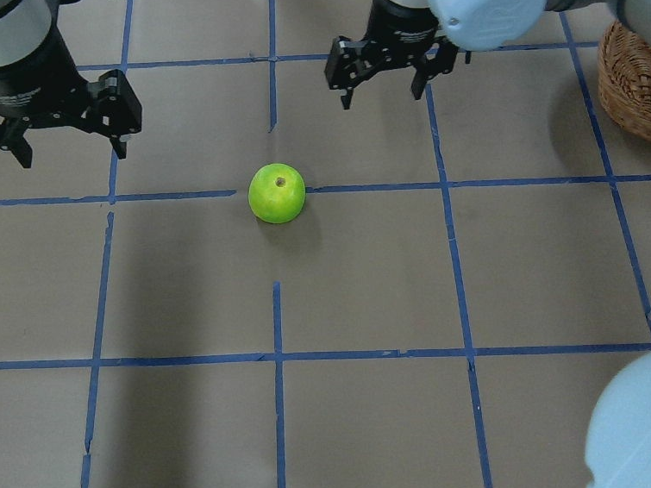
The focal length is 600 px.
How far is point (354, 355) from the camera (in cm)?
77.7
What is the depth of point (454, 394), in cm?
75.4
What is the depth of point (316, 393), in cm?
76.6
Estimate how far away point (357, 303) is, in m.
0.809
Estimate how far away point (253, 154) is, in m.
0.912
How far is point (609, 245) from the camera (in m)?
0.829
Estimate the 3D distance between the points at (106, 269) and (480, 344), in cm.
51.4
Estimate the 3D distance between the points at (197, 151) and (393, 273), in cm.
34.2
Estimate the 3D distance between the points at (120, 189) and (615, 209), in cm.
70.9
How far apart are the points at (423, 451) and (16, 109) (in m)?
0.602
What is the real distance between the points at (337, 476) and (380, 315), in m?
0.206
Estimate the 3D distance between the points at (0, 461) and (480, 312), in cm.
64.2
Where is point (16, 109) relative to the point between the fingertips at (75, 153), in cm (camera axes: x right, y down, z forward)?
-0.5, -2.3, -12.8
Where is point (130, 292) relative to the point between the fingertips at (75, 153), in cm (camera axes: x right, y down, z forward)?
0.1, 17.3, 24.4
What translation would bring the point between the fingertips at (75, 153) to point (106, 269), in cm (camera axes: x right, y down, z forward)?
-3.7, 14.3, 26.1
